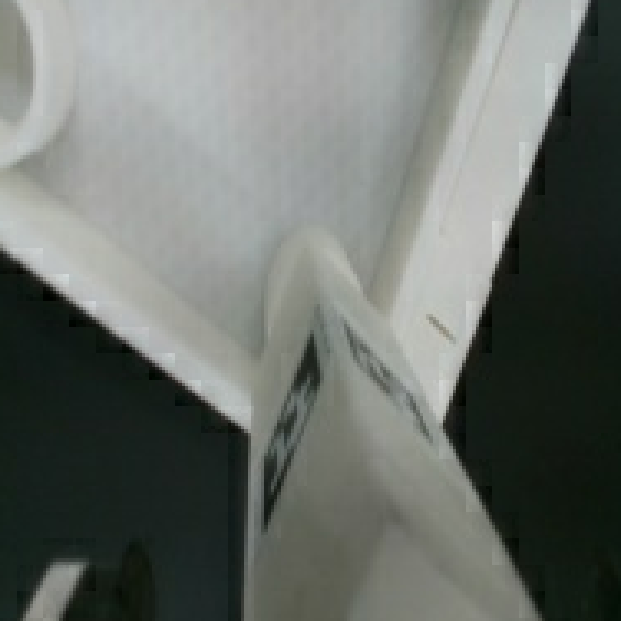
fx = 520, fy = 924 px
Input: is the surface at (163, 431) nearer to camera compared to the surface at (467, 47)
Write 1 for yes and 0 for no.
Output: 0
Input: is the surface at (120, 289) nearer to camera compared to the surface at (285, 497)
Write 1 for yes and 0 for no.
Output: 0
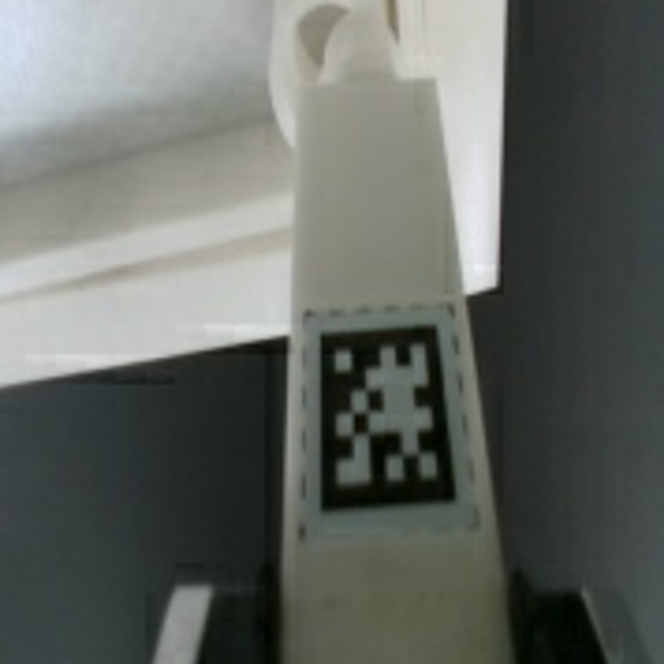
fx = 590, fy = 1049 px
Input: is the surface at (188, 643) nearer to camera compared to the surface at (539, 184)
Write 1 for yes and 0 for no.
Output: 1
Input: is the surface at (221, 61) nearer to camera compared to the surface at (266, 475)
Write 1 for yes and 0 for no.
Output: 1
